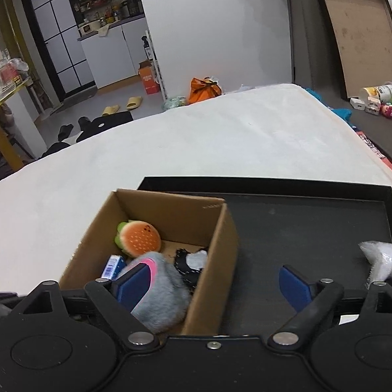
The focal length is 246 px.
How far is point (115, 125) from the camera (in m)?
1.185
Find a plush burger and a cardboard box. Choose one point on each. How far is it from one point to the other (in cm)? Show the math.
Plush burger: pixel (140, 239), depth ≈ 30.0 cm
Cardboard box: pixel (224, 251), depth ≈ 24.2 cm
Gap across the image ≈ 10.4 cm
Depth gap = 30.0 − 24.2 = 5.8 cm
Distance = √(gap across the image² + depth gap²) = √(10.4² + 5.8²) = 11.9 cm
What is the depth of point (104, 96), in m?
2.267
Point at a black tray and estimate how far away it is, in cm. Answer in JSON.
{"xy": [306, 241], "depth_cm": 31.4}
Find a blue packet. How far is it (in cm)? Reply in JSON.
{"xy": [113, 266], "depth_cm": 26.4}
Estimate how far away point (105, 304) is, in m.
0.071
